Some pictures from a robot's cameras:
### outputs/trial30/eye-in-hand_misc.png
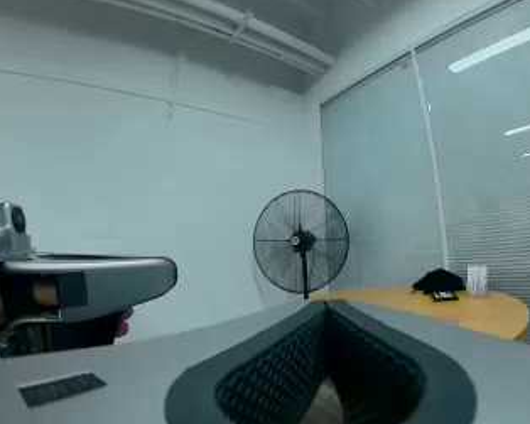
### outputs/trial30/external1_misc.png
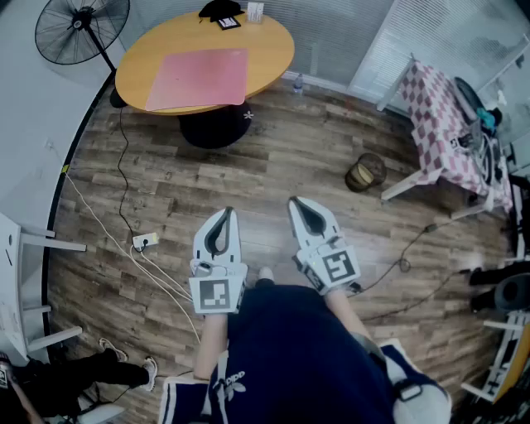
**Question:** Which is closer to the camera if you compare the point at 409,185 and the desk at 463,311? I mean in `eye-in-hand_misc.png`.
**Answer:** The desk at 463,311.

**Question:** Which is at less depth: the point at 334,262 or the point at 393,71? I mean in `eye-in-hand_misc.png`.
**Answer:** The point at 393,71.

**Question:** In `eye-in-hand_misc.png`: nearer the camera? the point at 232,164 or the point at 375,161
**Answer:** The point at 375,161.

